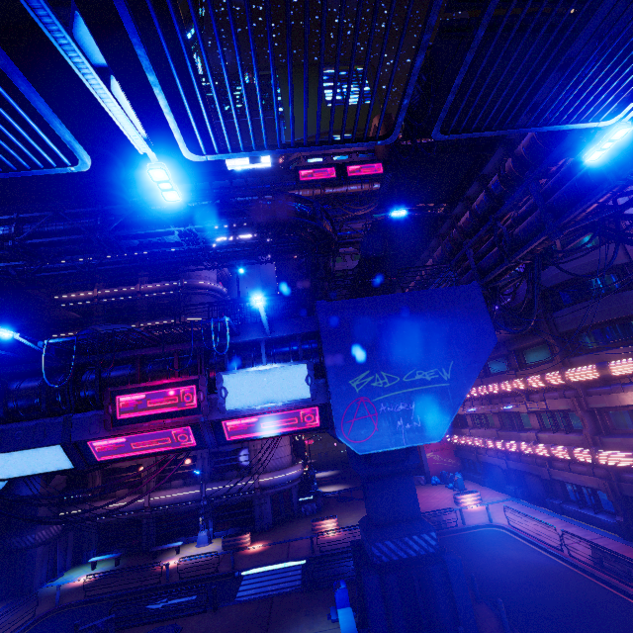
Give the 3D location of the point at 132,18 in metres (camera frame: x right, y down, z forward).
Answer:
(-1.62, -2.62, 2.79)

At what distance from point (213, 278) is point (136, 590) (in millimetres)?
30830

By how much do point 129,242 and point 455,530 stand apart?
97.6 feet

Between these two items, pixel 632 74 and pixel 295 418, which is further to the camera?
pixel 295 418

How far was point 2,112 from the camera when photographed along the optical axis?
337cm

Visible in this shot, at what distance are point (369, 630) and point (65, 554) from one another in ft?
90.2

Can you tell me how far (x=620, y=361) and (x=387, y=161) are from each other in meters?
45.3

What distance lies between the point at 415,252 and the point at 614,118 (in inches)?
718

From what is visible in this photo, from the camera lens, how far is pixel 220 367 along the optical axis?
1289 centimetres

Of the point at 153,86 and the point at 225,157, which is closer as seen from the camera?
the point at 153,86

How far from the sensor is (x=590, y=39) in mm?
3557

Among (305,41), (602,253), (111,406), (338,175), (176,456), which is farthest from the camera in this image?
(338,175)

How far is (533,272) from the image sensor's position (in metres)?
13.9

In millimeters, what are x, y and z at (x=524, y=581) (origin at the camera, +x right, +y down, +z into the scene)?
(10263, 13042, 15602)

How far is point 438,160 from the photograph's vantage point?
14375 mm

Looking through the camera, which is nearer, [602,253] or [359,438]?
[359,438]

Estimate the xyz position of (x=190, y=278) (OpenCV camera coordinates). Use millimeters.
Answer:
(-15601, -4711, 39156)

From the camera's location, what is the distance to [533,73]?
10.9 metres

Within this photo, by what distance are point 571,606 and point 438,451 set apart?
2422cm

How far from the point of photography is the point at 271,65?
333 cm

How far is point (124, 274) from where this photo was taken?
39281 millimetres

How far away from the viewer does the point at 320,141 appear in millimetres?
4387

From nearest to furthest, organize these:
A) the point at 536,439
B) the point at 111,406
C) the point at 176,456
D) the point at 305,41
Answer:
1. the point at 305,41
2. the point at 111,406
3. the point at 176,456
4. the point at 536,439
